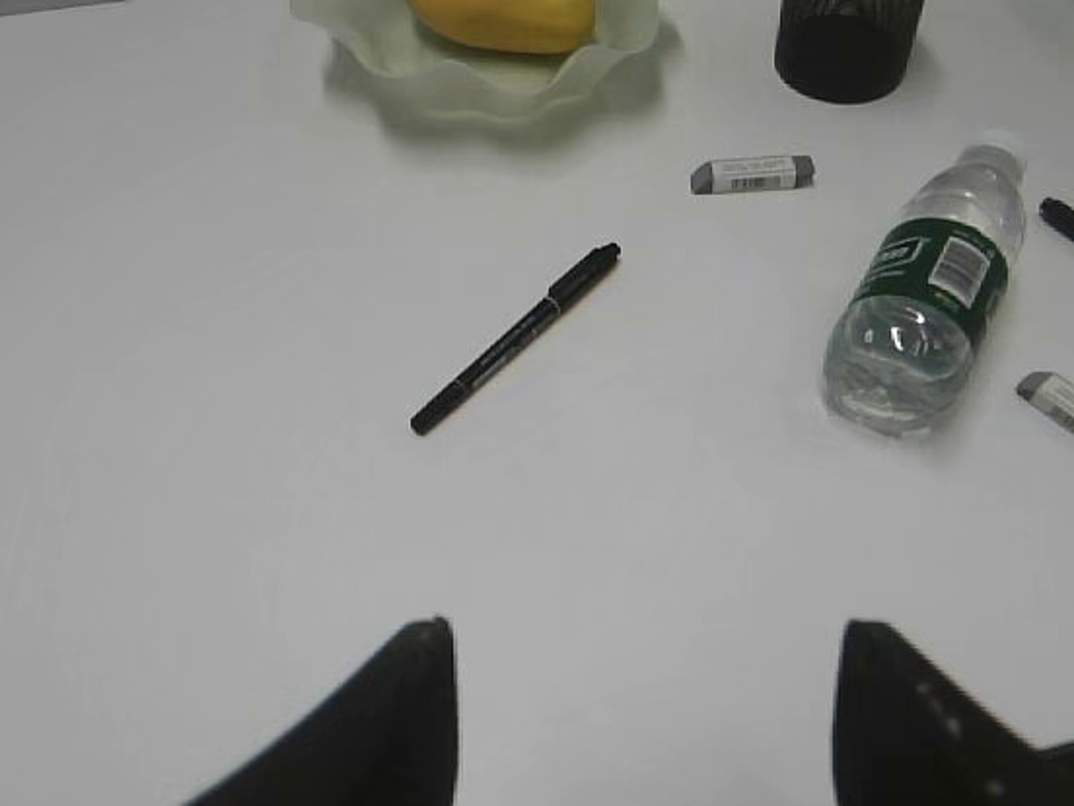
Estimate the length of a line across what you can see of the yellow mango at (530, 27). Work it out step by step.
Physical size ≈ 9.4 cm
Endpoints: (430, 27), (592, 27)
Size in pixels = 592 - 430 = 162 px
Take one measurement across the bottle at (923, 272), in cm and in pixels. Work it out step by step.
Physical size ≈ 5.4 cm
Endpoints: (880, 251), (995, 308)
Size in pixels = sqrt((995 - 880)^2 + (308 - 251)^2) = 128 px
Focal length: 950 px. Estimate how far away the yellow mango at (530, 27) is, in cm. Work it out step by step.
Distance from the camera = focal length * physical size / size in pixels = 950 * 9.4 / 162 = 55.1 cm
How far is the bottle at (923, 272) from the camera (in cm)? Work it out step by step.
Distance from the camera = focal length * physical size / size in pixels = 950 * 5.4 / 128 = 40.1 cm
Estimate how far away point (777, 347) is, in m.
0.452
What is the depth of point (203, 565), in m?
0.385
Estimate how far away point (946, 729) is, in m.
0.090
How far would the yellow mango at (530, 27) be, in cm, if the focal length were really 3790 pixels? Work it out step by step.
Distance from the camera = focal length * physical size / size in pixels = 3790 * 9.4 / 162 = 219.9 cm
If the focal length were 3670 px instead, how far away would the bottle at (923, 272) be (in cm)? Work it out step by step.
Distance from the camera = focal length * physical size / size in pixels = 3670 * 5.4 / 128 = 154.8 cm
